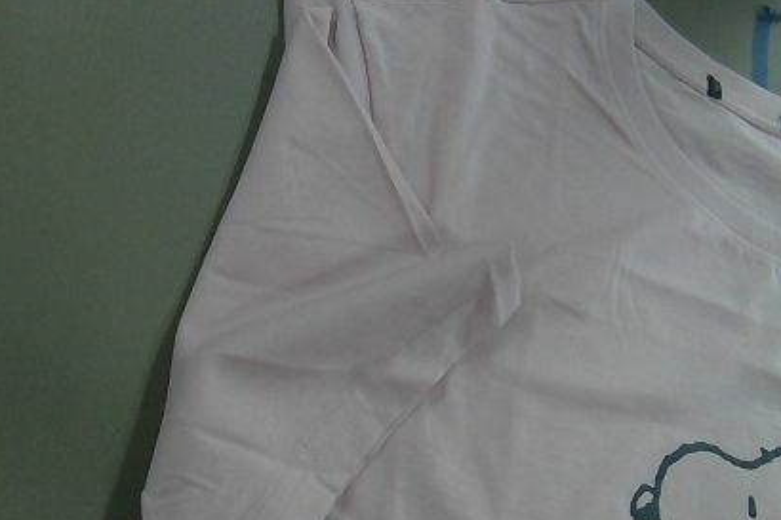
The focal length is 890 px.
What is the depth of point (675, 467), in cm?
34.9
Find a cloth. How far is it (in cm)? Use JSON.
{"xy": [557, 488], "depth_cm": 32.5}
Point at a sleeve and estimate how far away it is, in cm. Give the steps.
Location: (332, 307)
Edges: (190, 300), (427, 388)
Span in the image = √((427 − 190)² + (388 − 300)²) = 253 px
Real span ≈ 8.8 cm
Depth = focal length × real span ÷ span in the image = 890 × 8.8 ÷ 253 = 31.0 cm
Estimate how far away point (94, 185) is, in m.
0.29
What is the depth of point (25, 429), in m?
0.26
